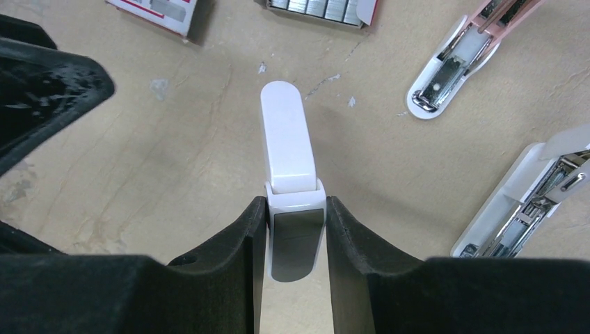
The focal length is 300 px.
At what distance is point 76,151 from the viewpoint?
0.849 ft

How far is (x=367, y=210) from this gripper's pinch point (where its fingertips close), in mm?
99

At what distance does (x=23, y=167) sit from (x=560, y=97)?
433 millimetres

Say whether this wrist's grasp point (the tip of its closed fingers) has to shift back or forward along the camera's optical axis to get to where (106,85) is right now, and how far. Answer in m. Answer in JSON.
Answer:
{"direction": "back", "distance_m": 0.050}

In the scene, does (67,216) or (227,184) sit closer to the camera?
(227,184)

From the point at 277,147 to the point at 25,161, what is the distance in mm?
266

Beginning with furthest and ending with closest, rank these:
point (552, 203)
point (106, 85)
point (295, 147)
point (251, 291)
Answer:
point (552, 203)
point (295, 147)
point (106, 85)
point (251, 291)

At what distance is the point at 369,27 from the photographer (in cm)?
21.0

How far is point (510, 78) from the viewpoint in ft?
0.666

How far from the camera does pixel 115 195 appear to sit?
0.261 m

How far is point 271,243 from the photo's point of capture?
0.147 metres

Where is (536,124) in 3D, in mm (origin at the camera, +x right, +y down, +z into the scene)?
(162, -33, 205)

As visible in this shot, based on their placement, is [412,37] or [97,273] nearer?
[97,273]

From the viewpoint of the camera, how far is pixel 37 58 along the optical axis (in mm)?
84

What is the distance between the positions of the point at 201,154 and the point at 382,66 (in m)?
0.153

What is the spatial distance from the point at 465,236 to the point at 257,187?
6.28 inches

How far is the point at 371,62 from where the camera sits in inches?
8.41

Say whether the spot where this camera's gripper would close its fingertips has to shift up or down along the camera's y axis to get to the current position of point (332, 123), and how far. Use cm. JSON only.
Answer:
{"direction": "up", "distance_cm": 5.1}

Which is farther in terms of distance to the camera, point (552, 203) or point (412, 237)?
point (412, 237)

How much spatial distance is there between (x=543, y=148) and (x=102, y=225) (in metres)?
0.348

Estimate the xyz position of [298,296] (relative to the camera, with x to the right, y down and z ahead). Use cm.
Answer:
(-0.2, 10.4, 25.2)

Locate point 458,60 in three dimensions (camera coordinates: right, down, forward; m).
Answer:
(0.099, -0.071, 0.189)

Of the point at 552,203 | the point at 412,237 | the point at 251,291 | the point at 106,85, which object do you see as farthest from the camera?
the point at 412,237

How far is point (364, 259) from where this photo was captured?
74mm

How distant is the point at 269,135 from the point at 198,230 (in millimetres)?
146

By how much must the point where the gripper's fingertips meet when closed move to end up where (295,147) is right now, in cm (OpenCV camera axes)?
(-0.1, -2.7, -0.3)

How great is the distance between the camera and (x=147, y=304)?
0.108 feet
